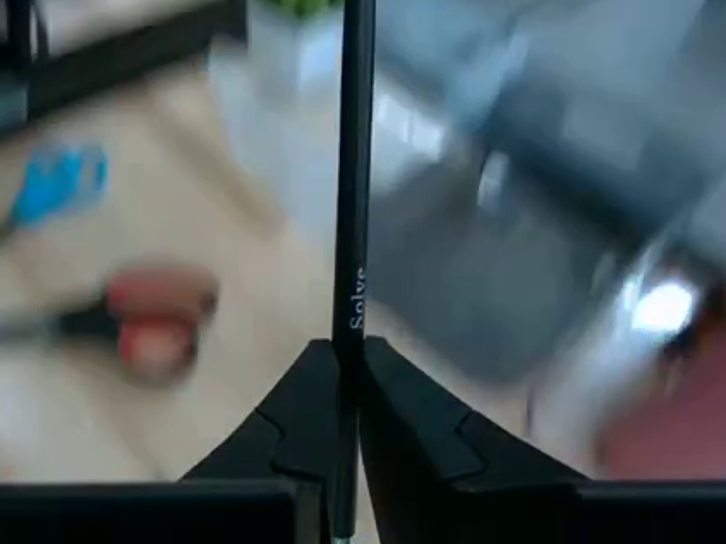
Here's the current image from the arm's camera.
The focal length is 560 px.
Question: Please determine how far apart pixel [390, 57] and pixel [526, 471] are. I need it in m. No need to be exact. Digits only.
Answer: 0.47

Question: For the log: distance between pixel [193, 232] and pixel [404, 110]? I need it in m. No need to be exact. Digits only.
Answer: 0.21

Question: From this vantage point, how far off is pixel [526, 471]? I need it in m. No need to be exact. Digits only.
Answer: 0.06

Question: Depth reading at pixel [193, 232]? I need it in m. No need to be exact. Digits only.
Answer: 0.38

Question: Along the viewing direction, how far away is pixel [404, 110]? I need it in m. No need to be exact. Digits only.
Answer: 0.48

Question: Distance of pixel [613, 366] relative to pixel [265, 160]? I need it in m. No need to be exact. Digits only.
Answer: 0.28

